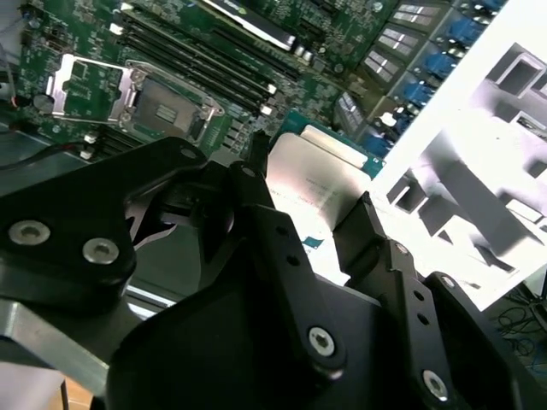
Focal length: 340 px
- Give the 3D distance separating the cpu at pixel (312, 183) and the spot at (56, 303). Tell me briefly.
- About 104 mm apart.
- Checking: how far is the spot at (542, 310) from the spot at (70, 162)? Tell me briefly.
- Roughly 1492 mm.
- How much distance separates the camera from the cpu at pixel (312, 183)? Tell me briefly.
- Estimated at 144 mm.
- what is distance of the spot at (56, 303) to the camera
Tell me briefly.
- That's 62 mm.
- Find the distance between the spot at (355, 209) and the camera. Tell me briefly.
- About 146 mm.
- Depth to the spot at (120, 60), please. Tell me briefly.
- About 317 mm.
- The spot at (542, 310) or the spot at (33, 378): which one is farther away from the camera? Tell me briefly.
- It would be the spot at (542, 310).
- What is the depth value of the spot at (333, 116)? Tell me briefly.
- It's 337 mm away.
